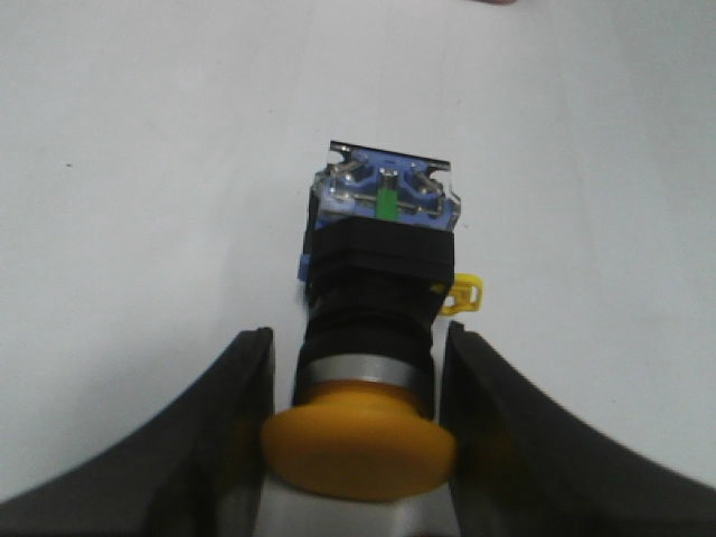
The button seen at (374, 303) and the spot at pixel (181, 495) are 55 mm apart.
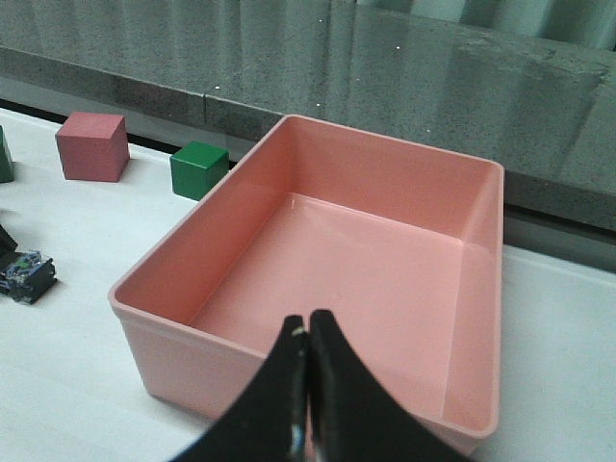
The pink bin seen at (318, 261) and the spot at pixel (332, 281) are 31 mm apart.
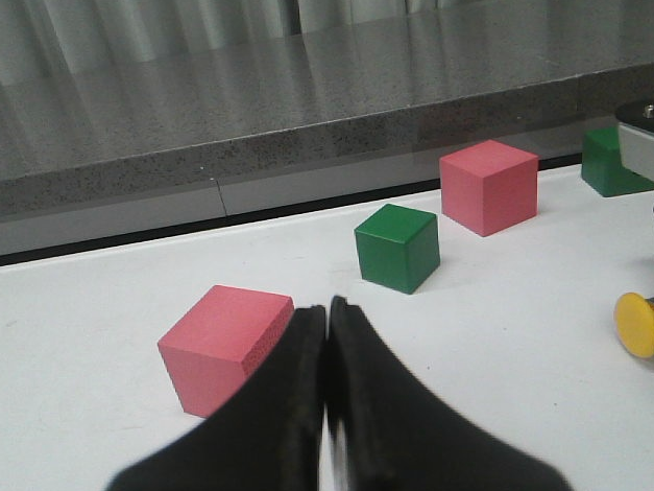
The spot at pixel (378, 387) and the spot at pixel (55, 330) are 435 mm apart.
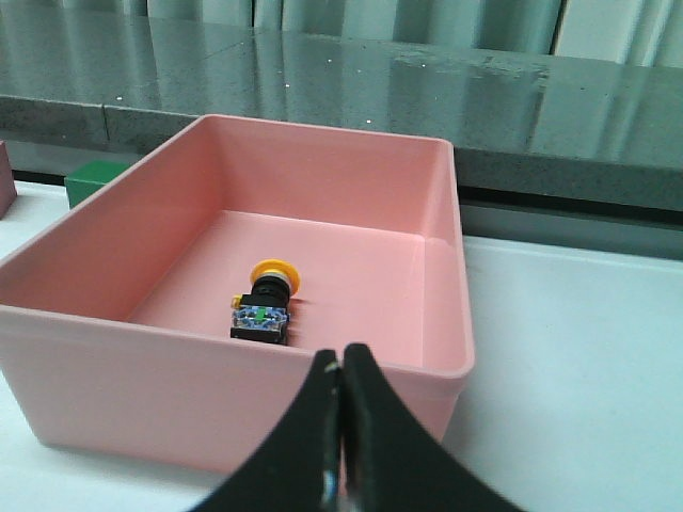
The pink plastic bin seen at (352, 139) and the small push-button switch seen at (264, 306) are 206 mm apart.
